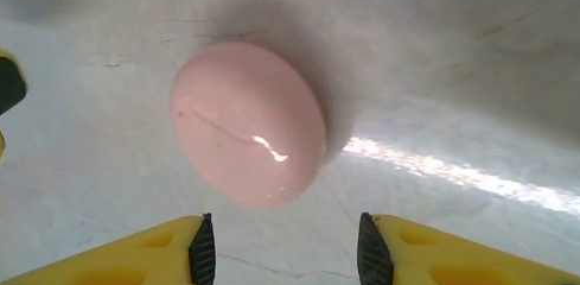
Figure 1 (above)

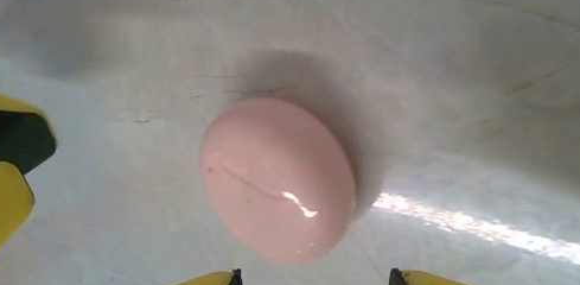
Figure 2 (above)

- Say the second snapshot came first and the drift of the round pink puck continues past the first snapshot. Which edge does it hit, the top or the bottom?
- the top
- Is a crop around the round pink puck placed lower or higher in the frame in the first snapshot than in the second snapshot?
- higher
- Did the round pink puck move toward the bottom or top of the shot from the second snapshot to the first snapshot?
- top
